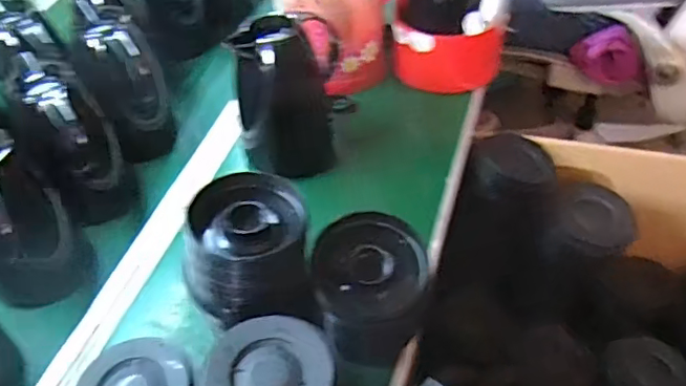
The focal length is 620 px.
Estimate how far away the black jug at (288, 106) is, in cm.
84.3
